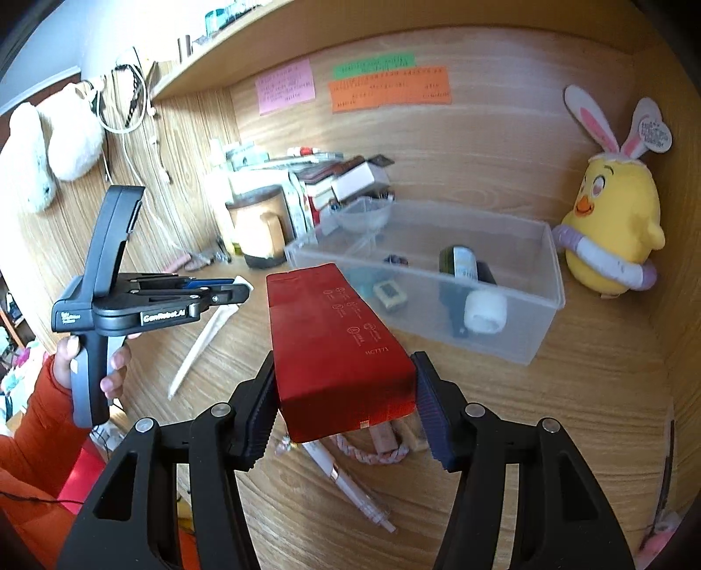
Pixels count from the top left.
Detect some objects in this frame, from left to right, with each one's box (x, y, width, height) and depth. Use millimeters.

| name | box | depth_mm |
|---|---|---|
| pink paper note | [256, 59, 59, 56] | 403 |
| clear plastic bin | [286, 200, 279, 164] | 213 |
| clear pen | [301, 440, 96, 93] | 165 |
| orange paper note | [329, 67, 123, 45] | 316 |
| braided rope bracelet | [329, 434, 81, 31] | 155 |
| small white box | [332, 162, 57, 39] | 384 |
| green paper note | [333, 53, 83, 27] | 306 |

